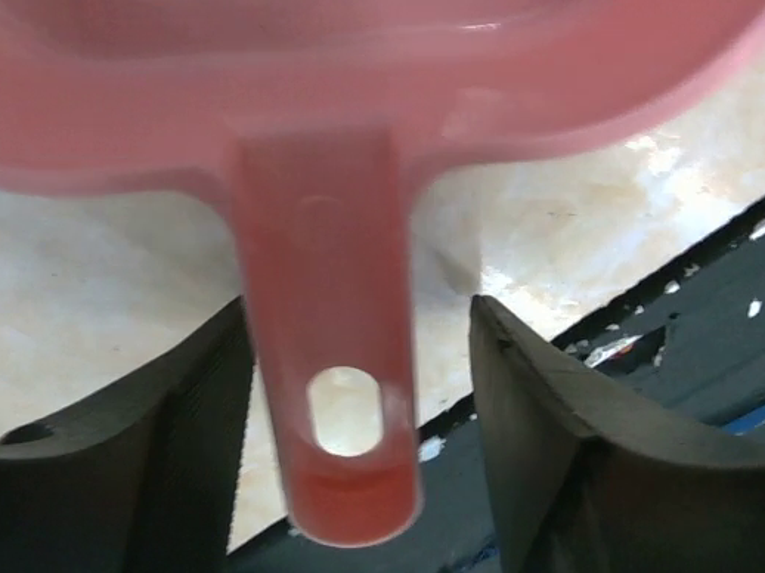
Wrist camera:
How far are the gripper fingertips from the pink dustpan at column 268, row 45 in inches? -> Looks like 2.6 in.
